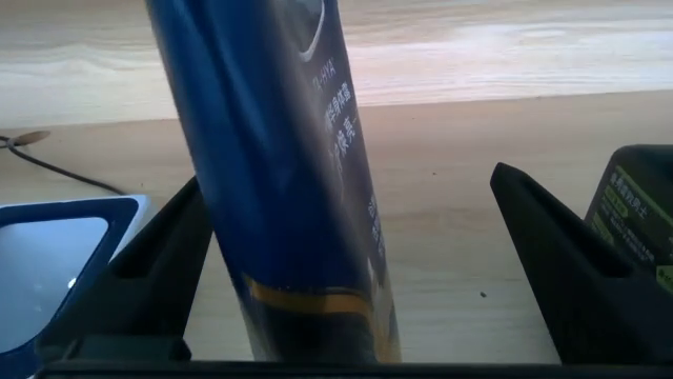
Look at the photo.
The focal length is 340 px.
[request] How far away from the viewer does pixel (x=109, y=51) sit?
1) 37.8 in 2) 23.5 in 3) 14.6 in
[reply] 3)
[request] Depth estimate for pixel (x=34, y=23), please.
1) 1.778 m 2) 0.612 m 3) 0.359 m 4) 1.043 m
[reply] 3)
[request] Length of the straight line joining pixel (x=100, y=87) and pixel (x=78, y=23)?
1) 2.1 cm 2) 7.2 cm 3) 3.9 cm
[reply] 2)
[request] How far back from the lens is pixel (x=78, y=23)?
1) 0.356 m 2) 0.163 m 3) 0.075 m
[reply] 1)
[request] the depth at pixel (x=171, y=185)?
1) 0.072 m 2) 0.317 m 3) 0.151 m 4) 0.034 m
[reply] 2)
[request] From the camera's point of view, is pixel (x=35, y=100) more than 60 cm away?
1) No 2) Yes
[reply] 1)
